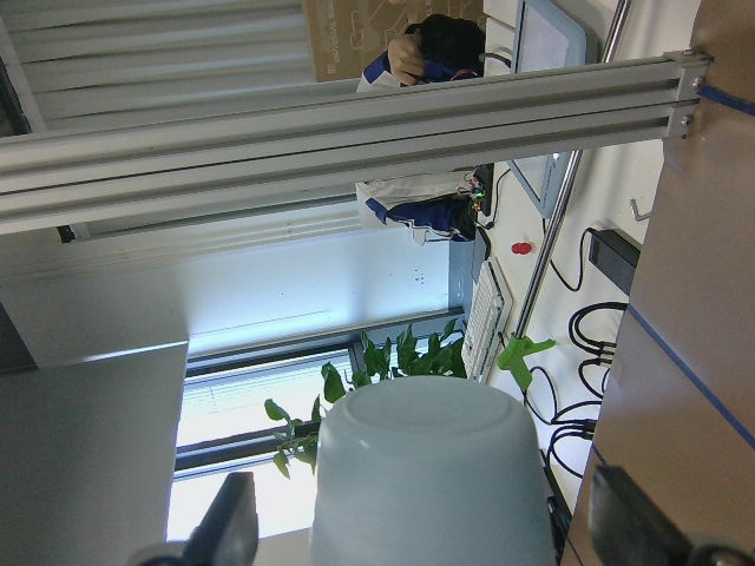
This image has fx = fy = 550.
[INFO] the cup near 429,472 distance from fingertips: 4.7 centimetres
